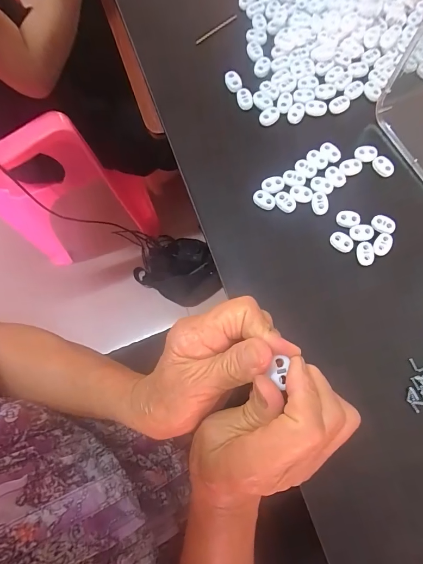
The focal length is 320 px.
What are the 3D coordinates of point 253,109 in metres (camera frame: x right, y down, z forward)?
(0.047, -0.172, 0.361)

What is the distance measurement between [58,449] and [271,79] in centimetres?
39.9

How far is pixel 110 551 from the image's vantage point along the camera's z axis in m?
0.202

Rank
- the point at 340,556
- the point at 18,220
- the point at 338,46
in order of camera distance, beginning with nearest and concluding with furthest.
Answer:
the point at 340,556 → the point at 338,46 → the point at 18,220

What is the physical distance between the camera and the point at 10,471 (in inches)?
8.05

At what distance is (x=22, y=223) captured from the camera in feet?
3.380

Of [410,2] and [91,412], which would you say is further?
[410,2]

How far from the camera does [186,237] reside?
110.2 cm

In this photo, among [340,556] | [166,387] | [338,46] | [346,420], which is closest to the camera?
[346,420]

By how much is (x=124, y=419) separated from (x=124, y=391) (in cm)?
2.1

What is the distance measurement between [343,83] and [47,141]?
1.972ft

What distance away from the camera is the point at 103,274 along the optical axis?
1.155 metres

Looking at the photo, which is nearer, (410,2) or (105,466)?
(105,466)

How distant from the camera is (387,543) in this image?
0.207 metres

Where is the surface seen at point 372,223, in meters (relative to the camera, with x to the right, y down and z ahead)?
(0.155, -0.052, 0.301)

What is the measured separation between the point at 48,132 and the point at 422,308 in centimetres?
73.8

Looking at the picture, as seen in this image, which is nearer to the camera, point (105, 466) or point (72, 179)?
point (105, 466)

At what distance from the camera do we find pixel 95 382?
0.787 ft

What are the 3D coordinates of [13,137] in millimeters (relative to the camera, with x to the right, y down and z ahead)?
(-372, -260, 711)

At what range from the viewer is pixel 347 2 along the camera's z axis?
37.8cm

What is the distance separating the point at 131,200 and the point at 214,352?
2.864ft

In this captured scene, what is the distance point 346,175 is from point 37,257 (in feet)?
6.514

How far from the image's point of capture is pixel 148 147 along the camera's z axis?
2.874 ft
